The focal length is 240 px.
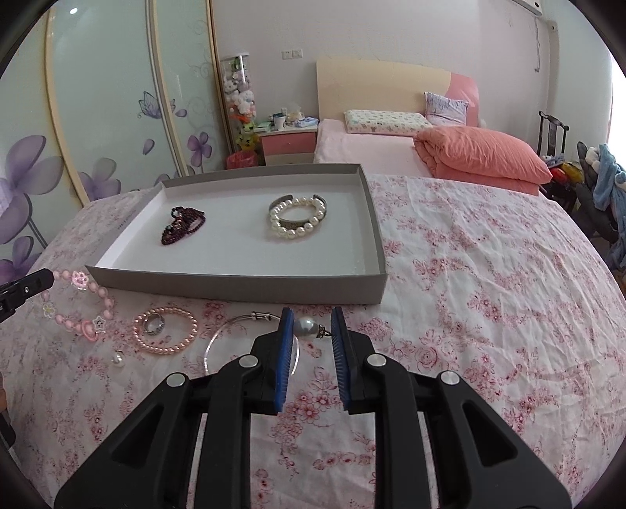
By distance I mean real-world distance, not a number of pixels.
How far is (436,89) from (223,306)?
88.97 inches

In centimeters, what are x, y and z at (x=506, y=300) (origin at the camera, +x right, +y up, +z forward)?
(17.6, -4.2, 16.4)

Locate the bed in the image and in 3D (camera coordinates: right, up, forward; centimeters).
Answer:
(489, 274), at (17.5, -2.0, 19.1)

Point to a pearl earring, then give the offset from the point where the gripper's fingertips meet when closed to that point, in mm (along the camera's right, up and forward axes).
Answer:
(307,327), offset (-4, 0, -11)

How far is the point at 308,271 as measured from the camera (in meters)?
0.210

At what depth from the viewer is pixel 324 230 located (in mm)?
251

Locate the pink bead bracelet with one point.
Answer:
(84, 309)

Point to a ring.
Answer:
[153, 324]

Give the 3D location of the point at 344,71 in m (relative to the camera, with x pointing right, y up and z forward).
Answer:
(0.256, 1.485, 1.540)

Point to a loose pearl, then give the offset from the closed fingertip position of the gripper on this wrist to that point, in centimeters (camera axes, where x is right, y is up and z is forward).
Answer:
[117,357], offset (-16.6, -5.1, 1.0)

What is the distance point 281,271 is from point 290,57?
2.124m

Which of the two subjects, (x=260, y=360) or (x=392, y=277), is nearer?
(x=260, y=360)

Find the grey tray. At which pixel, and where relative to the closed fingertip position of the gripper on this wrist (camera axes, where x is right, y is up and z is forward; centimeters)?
[235,282], offset (-5.7, 1.6, 4.0)

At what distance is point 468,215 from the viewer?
263mm

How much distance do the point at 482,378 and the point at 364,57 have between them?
86.80 inches

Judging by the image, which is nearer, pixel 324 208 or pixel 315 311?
pixel 315 311

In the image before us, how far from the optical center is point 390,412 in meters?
0.053

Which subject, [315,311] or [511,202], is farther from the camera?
[511,202]

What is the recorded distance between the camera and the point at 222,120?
186.5 centimetres

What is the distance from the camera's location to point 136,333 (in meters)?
0.164

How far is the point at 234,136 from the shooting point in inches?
75.81

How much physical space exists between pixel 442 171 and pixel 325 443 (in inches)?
44.41

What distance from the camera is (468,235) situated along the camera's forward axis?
0.233 m
